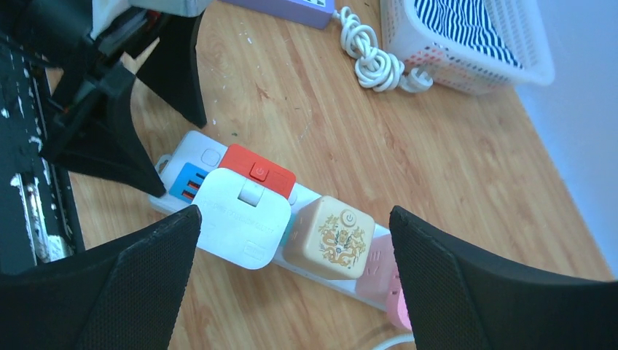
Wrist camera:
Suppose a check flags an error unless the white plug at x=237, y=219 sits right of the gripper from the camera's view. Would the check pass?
no

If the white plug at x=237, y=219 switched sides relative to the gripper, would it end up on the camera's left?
no

